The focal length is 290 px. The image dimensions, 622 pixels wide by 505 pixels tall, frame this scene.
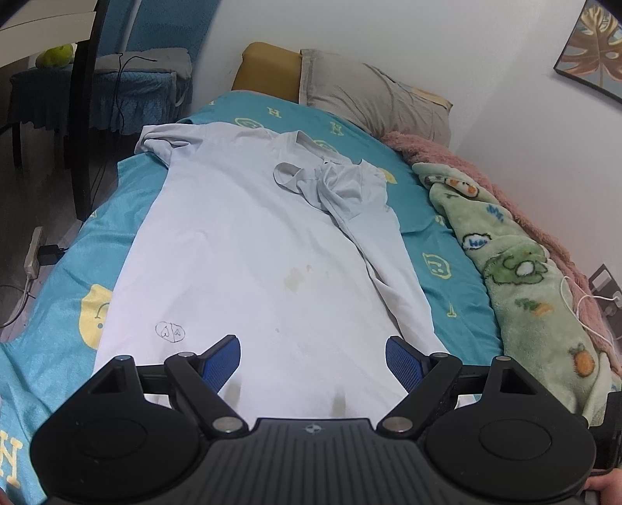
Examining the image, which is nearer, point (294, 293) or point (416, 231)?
point (294, 293)

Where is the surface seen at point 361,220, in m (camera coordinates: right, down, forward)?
(0.079, -0.083, 0.463)

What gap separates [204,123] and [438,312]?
577 mm

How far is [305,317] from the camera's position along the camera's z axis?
305mm

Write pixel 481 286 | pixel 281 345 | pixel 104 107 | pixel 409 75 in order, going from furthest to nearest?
1. pixel 409 75
2. pixel 104 107
3. pixel 481 286
4. pixel 281 345

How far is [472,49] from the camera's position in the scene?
89.1 centimetres

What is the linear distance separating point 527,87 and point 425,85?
0.503 metres

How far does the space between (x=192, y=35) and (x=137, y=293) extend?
1.220 metres

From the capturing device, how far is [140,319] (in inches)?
8.26

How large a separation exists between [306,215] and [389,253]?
137 mm

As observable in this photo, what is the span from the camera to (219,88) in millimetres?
1052

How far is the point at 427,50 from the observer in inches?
36.63

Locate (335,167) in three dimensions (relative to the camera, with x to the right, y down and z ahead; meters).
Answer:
(0.041, -0.188, 0.502)

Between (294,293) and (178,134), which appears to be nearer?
(294,293)

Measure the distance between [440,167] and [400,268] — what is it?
1.708 feet

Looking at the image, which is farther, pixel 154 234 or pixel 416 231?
pixel 416 231

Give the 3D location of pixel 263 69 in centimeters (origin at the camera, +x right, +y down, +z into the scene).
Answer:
(-18.6, -75.8, 88.8)

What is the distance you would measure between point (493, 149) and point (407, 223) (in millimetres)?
894

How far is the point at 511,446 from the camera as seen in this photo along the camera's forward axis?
44 millimetres

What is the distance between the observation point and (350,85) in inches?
35.14

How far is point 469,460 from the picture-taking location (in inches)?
1.73

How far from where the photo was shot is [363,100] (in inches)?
36.03

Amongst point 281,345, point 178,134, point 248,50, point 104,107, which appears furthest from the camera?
point 248,50
